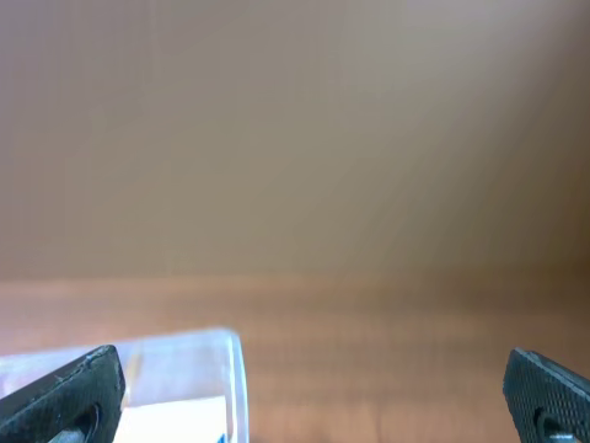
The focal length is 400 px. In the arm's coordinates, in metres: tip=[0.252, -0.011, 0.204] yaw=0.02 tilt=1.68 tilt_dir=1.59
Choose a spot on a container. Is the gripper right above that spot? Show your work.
Container: pixel (199, 361)
Spot straight below the gripper: below the image
Offset right in the image ~ -0.109 m
Offset up in the image ~ 0.201 m
Image right, in the arm's axes = (cos(yaw), sin(yaw)) = (cos(0.02), sin(0.02)) = (1.000, 0.020)
Image up, in the arm's axes = (-sin(yaw), cos(yaw)) = (-0.020, 1.000)
Move = offset right * image right + offset up * image up = -0.109 * (1.000, 0.020) + 0.201 * (-0.020, 1.000) = (-0.113, 0.199) m
New position = tip + move = (0.252, -0.011) + (-0.113, 0.199) = (0.139, 0.188) m
Length of the move = sqrt((-0.113)**2 + 0.199**2) = 0.229 m
Lined up (within 0.02 m)? 0.229 >= 0.02, so no
